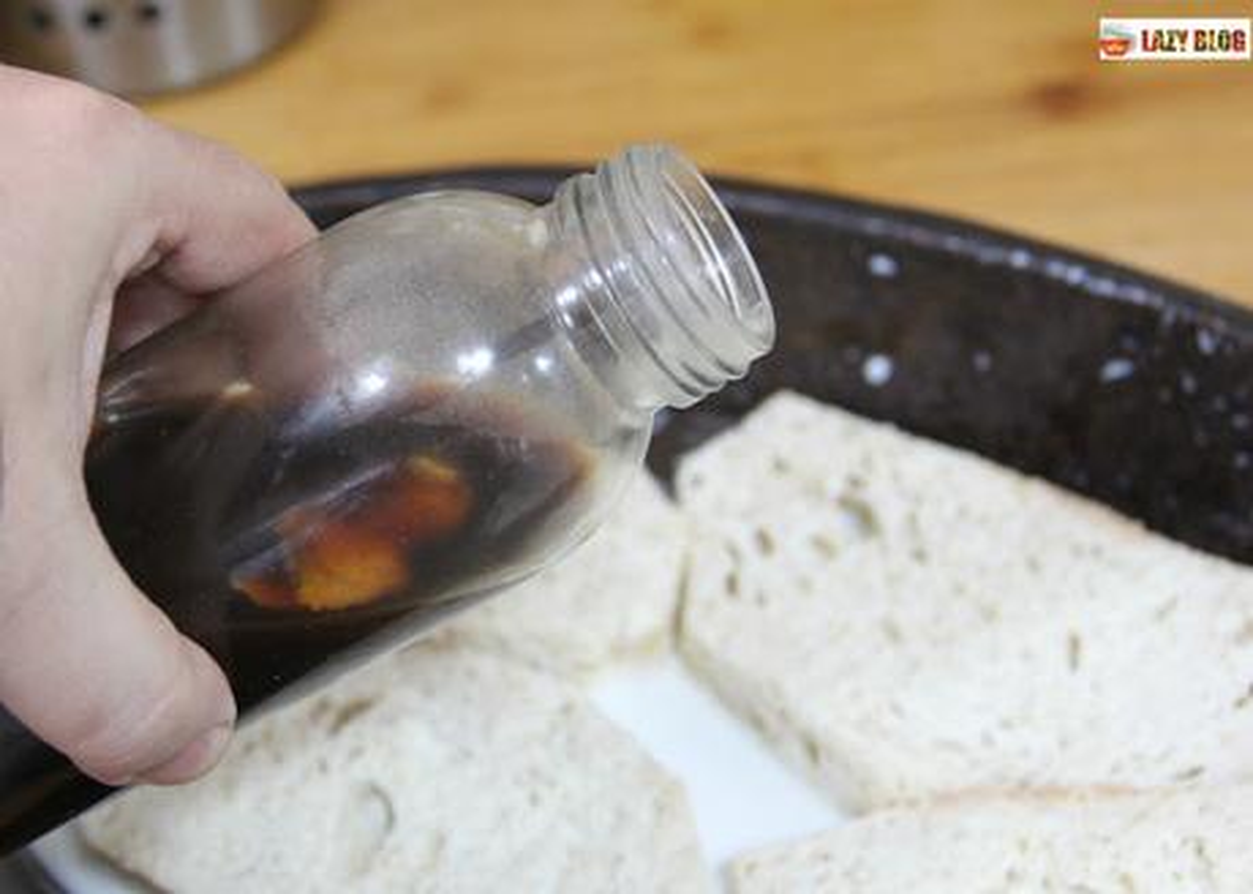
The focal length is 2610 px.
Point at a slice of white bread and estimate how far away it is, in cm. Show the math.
Position in the image: (592, 595)
Endpoints: (437, 639), (685, 530)
Span in the image = √((685 - 437)² + (639 - 530)²) = 271 px
Physical span ≈ 5.0 cm
Distance = focal length × physical span / span in the image = 2610 × 5.0 / 271 = 48.2 cm
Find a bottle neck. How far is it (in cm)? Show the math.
Position in the image: (657, 282)
Endpoints: (606, 162), (704, 396)
Span in the image = √((704 - 606)² + (396 - 162)²) = 254 px
Physical span ≈ 3.6 cm
Distance = focal length × physical span / span in the image = 2610 × 3.6 / 254 = 37.0 cm
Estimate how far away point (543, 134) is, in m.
0.64
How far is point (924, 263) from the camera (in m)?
0.52
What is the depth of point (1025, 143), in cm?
63.4
